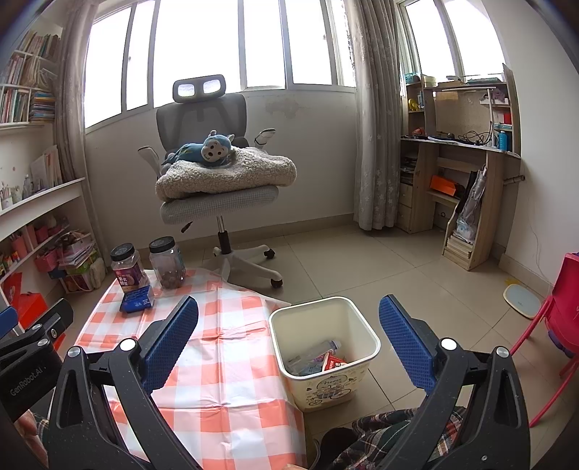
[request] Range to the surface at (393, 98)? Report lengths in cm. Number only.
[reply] 121.4
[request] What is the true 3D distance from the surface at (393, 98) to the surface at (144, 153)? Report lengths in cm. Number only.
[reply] 153.8
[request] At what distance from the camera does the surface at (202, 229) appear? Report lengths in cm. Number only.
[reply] 154.0
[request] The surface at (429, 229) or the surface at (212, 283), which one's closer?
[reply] surface at (212, 283)
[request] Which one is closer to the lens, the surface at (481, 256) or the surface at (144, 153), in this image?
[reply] surface at (144, 153)
